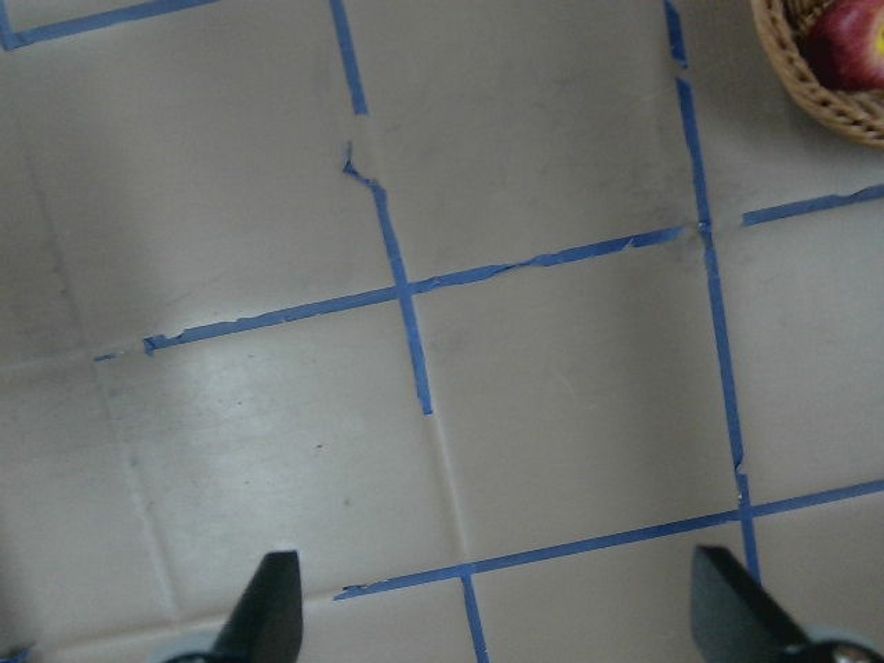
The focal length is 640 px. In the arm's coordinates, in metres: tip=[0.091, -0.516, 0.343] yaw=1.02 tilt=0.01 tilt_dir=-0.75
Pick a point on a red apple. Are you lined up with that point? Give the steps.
Red apple: pixel (843, 49)
Where the gripper would land: (463, 359)
Offset right in the picture ≈ 0.247 m
Offset up in the picture ≈ 0.211 m
Picture right, in the arm's axes = (cos(yaw), sin(yaw)) = (cos(1.02), sin(1.02)) = (0.523, 0.852)
Picture up, in the arm's axes = (-sin(yaw), cos(yaw)) = (-0.852, 0.523)
Move = offset right * picture right + offset up * picture up = 0.247 * (0.523, 0.852) + 0.211 * (-0.852, 0.523) = (-0.051, 0.321) m
Goal = tip + move = (0.091, -0.516) + (-0.051, 0.321) = (0.040, -0.195) m
Length of the move = sqrt((-0.051)^2 + 0.321^2) = 0.325 m
Lined up (within 0.02 m)? 0.325 >= 0.02, so no
